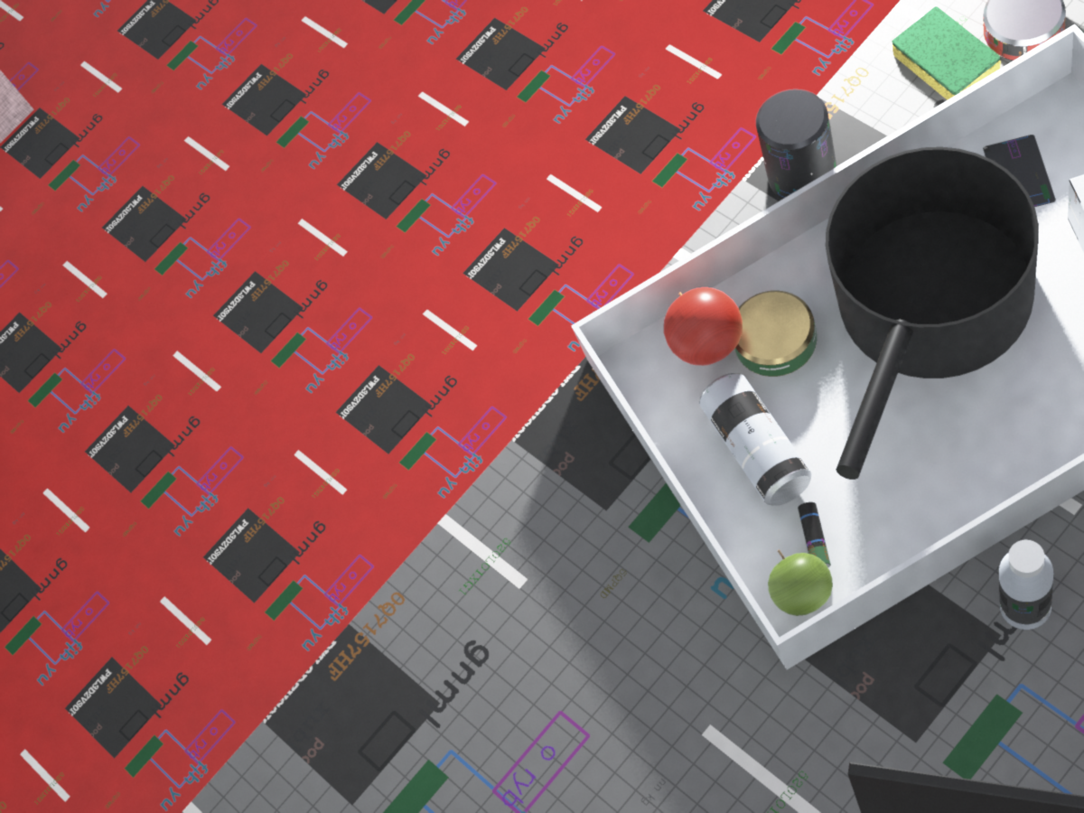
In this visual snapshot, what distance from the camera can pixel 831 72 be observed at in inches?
117.98

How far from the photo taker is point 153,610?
2860 millimetres

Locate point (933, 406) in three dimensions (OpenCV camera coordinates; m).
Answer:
(0.386, 0.000, 1.713)

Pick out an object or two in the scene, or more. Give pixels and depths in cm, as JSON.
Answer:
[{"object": "can", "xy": [795, 140], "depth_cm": 175.8}]

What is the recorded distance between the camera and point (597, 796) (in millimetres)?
1629

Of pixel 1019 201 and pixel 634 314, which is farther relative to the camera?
pixel 634 314

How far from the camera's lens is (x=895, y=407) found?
1722 millimetres

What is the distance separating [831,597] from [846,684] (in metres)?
0.085

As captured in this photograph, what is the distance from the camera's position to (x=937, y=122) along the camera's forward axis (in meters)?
1.787

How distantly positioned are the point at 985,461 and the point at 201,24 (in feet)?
7.171

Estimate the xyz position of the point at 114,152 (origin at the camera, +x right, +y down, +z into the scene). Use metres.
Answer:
(-0.813, -0.483, 3.307)

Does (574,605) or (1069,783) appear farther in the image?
(574,605)

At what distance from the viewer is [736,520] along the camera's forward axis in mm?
1710

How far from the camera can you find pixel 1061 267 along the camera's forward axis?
1.744 m

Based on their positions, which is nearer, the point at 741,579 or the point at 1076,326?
the point at 741,579

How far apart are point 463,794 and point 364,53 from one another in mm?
1924

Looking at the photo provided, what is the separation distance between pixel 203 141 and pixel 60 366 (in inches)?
19.88

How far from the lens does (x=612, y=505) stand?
175.4 cm
